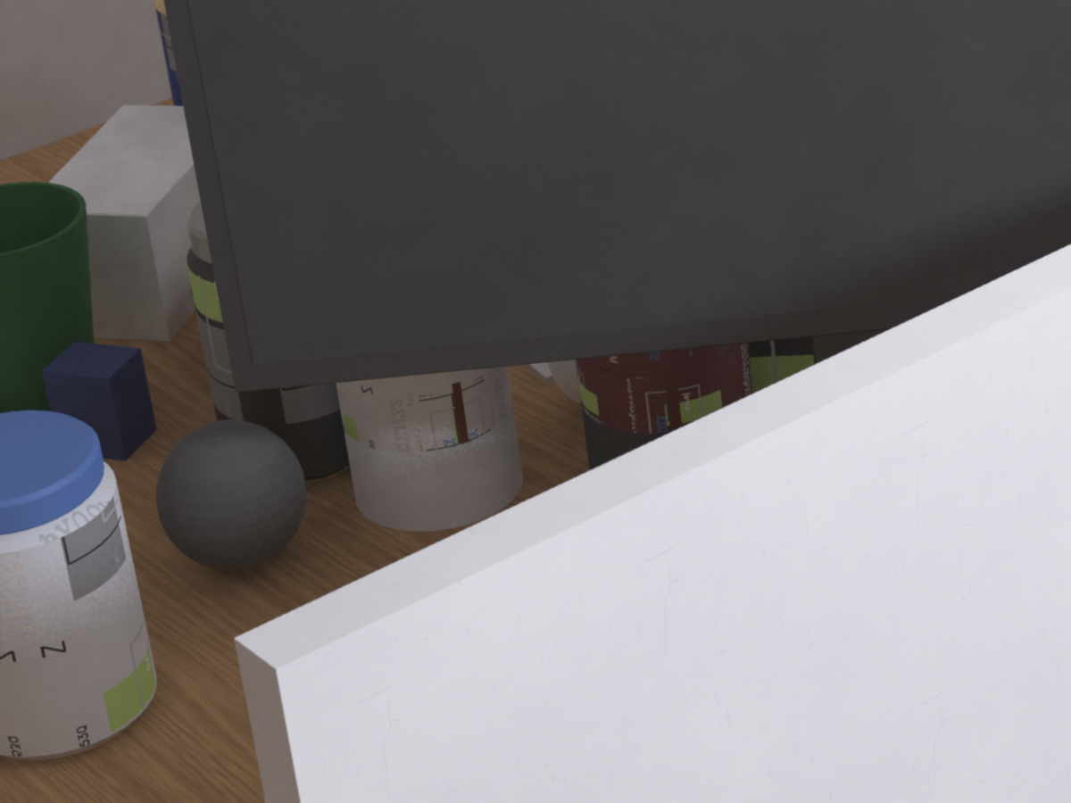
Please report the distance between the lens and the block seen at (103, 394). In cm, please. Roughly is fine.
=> 146 centimeters
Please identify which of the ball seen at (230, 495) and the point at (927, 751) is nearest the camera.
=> the point at (927, 751)
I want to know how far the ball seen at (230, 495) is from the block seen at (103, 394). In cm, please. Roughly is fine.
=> 15 centimeters
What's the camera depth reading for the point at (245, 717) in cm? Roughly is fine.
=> 128 centimeters
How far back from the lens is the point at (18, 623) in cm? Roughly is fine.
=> 123 centimeters
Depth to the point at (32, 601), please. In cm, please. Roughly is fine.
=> 122 centimeters
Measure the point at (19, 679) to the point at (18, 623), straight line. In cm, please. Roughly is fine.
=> 3 centimeters
